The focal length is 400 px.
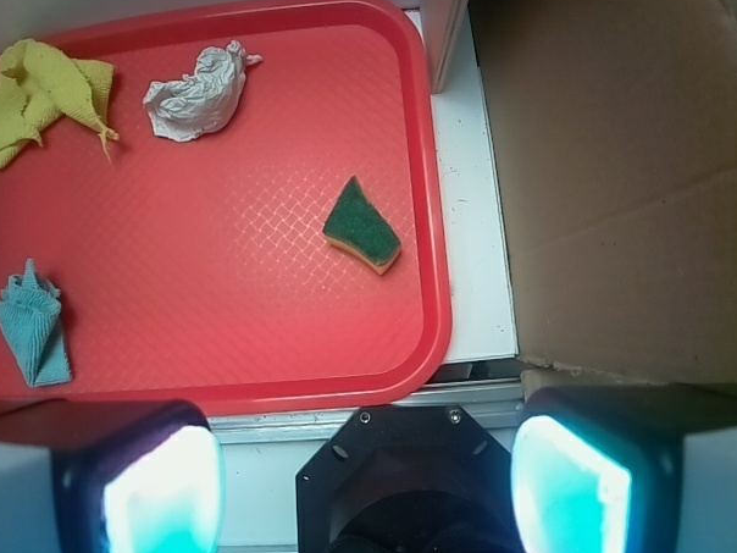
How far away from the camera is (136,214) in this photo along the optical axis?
0.300 metres

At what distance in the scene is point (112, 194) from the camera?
30.2cm

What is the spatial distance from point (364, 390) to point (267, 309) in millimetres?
90

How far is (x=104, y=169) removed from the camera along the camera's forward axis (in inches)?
11.99

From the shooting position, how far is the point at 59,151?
1.009 ft

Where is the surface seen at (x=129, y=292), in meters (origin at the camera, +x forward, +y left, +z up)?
(0.293, 0.180, -0.012)

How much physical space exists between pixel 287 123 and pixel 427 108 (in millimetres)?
107

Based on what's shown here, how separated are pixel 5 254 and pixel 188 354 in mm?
183

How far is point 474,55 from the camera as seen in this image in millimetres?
314

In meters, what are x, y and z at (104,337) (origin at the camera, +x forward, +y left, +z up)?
(0.288, 0.199, -0.046)

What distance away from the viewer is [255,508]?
0.906ft

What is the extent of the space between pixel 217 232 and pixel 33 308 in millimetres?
149

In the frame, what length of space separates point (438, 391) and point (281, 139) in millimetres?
219

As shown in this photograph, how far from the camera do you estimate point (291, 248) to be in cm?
29.5

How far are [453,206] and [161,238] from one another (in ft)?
0.726

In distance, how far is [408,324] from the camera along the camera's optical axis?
0.289m

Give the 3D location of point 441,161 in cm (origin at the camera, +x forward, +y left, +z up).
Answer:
(30.4, -5.5, 8.6)

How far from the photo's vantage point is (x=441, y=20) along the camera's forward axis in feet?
0.854
